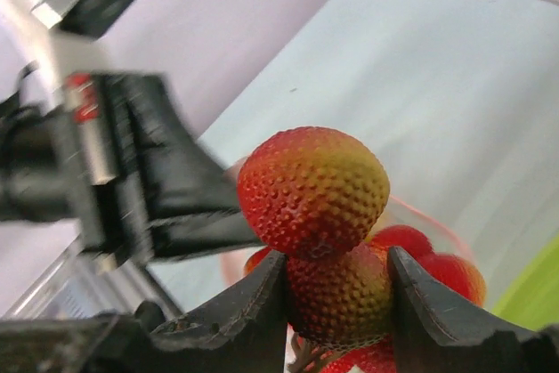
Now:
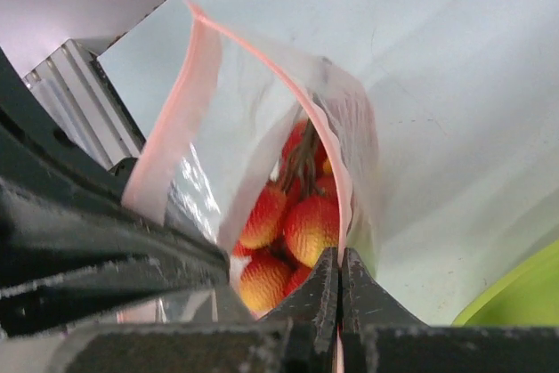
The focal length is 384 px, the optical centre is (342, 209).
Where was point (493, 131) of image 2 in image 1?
[451, 198]
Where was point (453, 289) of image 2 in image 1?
hidden
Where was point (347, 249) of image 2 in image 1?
moved
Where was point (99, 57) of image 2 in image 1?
hidden
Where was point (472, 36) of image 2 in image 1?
[411, 133]
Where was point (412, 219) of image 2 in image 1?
hidden
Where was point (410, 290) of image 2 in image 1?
hidden
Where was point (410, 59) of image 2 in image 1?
hidden
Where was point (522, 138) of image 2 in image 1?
[476, 197]
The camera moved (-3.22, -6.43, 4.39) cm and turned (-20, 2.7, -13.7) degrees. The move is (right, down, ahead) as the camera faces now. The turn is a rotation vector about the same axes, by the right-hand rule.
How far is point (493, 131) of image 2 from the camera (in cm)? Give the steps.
Match in image 1: (451, 198)
Lens distortion: small
Without the rotation = (451, 198) rotated by (20, -2.7, 13.7) degrees = (454, 86)
Disparity in y = 86 - 131 = -45 px
Pixels from centre = 86 - 209 = -123 px
Depth = (focal length × move down - pixels from centre × move ahead) / disparity = (384 × (-6.43) - (-123) × 4.39) / (-45) = (-2469.12 - (-539.97)) / (-45) = -1929.15 / (-45) = 42.9 cm
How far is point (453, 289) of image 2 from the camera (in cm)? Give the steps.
Match in image 1: hidden, so can't triangulate
Estimated depth ≈ 42.2 cm
